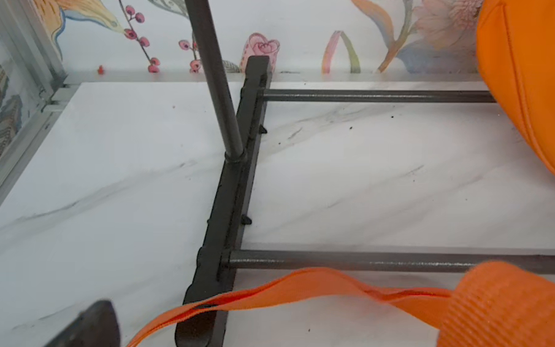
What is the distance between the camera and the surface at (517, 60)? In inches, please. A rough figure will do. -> Around 11 inches
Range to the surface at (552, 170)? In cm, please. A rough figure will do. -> Around 31 centimeters
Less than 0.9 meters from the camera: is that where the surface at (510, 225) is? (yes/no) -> Yes
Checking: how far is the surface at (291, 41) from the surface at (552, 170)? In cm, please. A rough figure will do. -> Around 32 centimeters
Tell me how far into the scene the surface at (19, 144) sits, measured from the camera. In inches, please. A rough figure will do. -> Around 20 inches
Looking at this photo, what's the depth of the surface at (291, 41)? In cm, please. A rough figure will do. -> Around 50 centimeters
